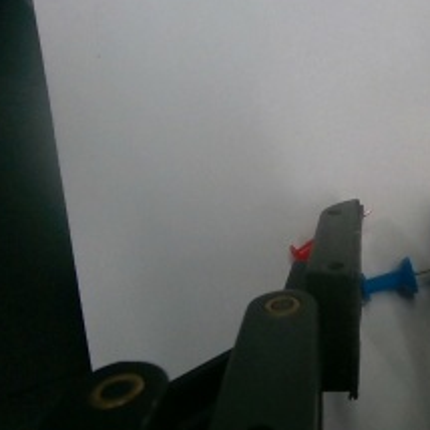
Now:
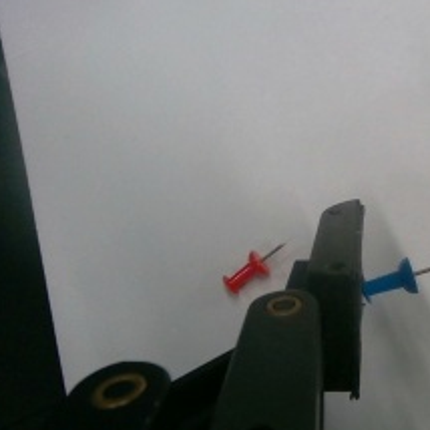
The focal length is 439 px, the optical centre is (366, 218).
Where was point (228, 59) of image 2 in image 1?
out of view
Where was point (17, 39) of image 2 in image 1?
out of view
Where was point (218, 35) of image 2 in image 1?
out of view
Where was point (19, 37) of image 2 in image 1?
out of view
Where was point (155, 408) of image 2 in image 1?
on the gripper
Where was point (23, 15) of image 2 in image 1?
out of view
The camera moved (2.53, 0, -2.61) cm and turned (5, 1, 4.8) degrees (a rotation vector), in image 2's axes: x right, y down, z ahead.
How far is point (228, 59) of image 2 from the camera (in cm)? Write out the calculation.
Match in image 1: out of view, so can't triangulate
Estimated depth ≈ 16.8 cm
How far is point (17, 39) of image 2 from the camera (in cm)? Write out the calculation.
Match in image 1: out of view, so can't triangulate
Estimated depth ≈ 17.5 cm
